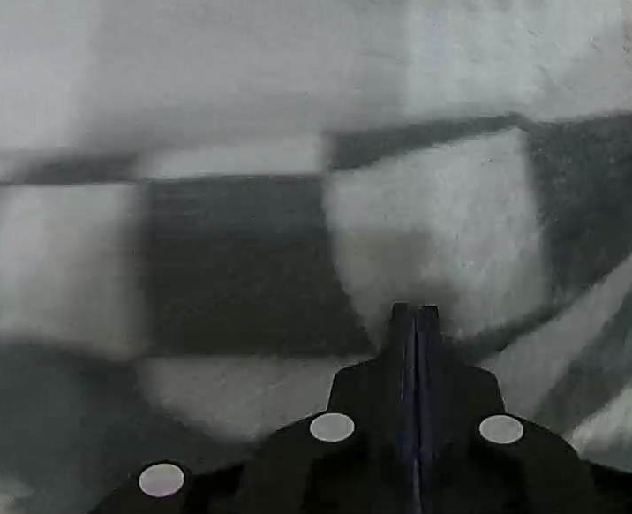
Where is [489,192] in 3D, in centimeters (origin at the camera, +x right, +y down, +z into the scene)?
(4.4, -1.6, 13.2)

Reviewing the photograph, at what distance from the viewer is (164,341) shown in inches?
6.50

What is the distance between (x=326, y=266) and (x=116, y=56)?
0.094 meters

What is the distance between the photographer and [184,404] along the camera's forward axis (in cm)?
16.5

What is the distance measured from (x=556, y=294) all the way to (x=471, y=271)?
0.023 metres

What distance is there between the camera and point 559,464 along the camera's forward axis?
6.9cm

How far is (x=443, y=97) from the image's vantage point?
13.2 cm

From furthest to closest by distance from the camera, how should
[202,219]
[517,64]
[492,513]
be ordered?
1. [202,219]
2. [517,64]
3. [492,513]

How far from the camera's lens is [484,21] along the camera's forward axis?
0.418 feet

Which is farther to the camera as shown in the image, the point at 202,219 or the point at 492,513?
the point at 202,219

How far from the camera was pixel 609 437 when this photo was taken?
0.130 metres

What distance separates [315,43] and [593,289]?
99 mm

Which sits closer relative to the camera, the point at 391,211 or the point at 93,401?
the point at 391,211

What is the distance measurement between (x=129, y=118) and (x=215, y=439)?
0.333ft

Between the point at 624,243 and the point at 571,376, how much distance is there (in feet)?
0.123

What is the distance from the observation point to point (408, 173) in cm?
13.6

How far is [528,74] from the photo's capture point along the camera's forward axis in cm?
12.6

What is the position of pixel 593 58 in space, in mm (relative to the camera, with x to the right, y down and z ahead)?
(71, -51, 121)

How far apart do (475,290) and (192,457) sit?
10.3cm

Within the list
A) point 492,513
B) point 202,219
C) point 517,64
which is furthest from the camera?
point 202,219

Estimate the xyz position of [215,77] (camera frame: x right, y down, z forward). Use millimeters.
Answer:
(-30, -50, 149)

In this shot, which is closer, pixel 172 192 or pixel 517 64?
pixel 517 64

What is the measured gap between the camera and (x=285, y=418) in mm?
157
